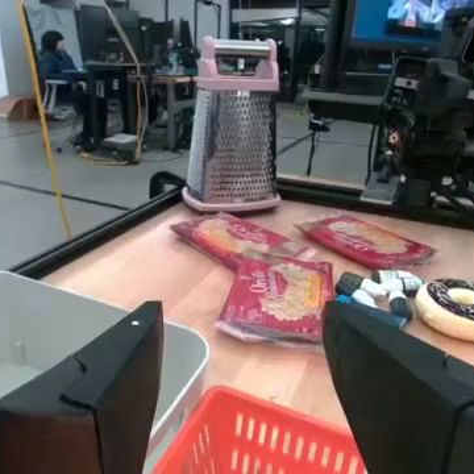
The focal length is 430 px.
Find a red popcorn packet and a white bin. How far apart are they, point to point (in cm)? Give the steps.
Red popcorn packet: pixel (366, 244), depth ≈ 55.7 cm
White bin: pixel (12, 311), depth ≈ 31.6 cm
Gap across the image ≈ 35.9 cm
Depth gap = 55.7 - 31.6 = 24.1 cm
Total distance = √(gap across the image² + depth gap²) = √(35.9² + 24.1²) = 43.2 cm
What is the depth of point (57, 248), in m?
0.512
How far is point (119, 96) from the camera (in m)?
4.691
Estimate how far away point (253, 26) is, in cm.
535.1
